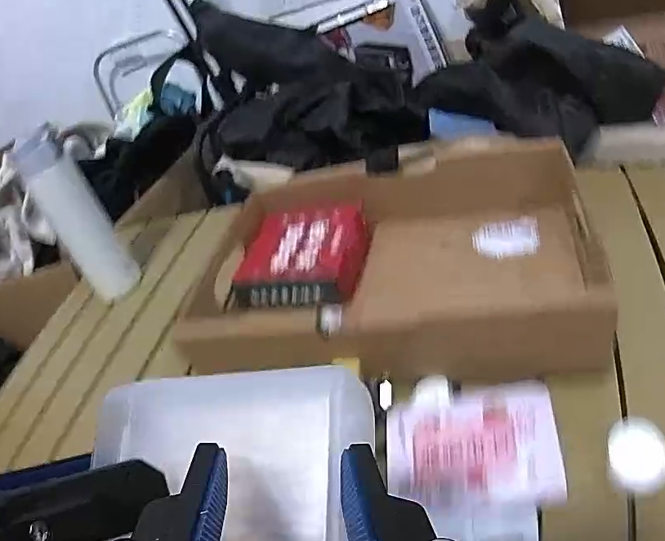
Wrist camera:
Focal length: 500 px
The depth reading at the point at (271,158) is 28.0 inches.
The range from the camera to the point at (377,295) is 16.9 inches.
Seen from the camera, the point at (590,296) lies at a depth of 10.5 inches.
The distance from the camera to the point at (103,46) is 41.7 inches.
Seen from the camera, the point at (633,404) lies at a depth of 11.0 inches.
